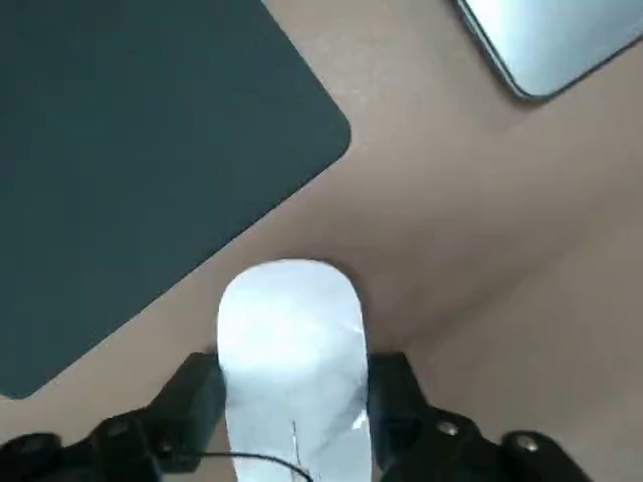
How far into the scene is the spot at pixel (59,258), counting from the camera? Use inches. Number only.
=> 6.7
Tell me how far it is between the mouse near (293,373) and the spot at pixel (59,258). Use inches. Number only.
=> 4.7
The spot at pixel (612,72) and the spot at pixel (450,356): distance? Use inches. Number only.
=> 4.8
What's the depth to the mouse near (293,373)? Use inches. Number only.
=> 5.4
Less than 3 inches between the lens and the spot at pixel (311,289)?
=> No.
